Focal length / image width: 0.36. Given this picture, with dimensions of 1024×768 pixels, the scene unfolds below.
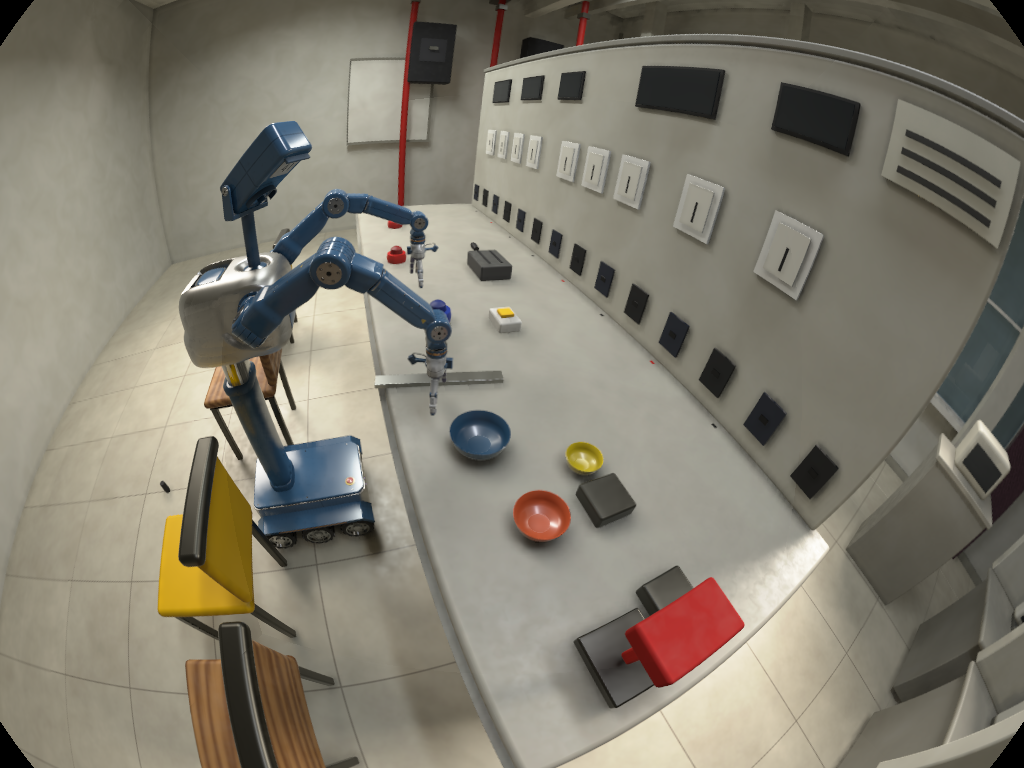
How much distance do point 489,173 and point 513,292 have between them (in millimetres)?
1631

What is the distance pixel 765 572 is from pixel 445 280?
1870mm

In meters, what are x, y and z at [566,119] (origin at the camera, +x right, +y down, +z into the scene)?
(0.305, -1.482, 1.689)

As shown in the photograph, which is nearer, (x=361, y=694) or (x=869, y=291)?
(x=869, y=291)

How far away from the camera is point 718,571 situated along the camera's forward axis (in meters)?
0.784

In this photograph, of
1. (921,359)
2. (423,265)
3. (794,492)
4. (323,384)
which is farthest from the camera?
(323,384)

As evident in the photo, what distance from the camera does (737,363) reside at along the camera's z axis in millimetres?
1123

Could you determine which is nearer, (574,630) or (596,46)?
(574,630)

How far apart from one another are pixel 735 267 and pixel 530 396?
2.762ft

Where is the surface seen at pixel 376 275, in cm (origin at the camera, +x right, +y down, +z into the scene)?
(-30.4, -24.3, 76.7)

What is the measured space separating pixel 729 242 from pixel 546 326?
851 millimetres

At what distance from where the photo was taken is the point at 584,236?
1814 mm

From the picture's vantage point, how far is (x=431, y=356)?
97.8cm

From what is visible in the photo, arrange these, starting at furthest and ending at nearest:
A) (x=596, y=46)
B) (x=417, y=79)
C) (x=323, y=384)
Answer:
(x=417, y=79)
(x=323, y=384)
(x=596, y=46)

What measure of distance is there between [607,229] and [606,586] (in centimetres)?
152.0

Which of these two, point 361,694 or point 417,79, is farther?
point 417,79

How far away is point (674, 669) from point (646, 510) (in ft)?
1.927

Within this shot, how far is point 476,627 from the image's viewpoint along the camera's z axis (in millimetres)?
653

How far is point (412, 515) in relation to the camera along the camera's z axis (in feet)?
2.893

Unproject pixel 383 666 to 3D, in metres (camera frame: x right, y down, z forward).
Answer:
(-0.527, 1.158, 1.141)

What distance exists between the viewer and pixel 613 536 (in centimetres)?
86.1

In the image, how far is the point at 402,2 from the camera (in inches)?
119.34

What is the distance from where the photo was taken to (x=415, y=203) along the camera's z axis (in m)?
5.298
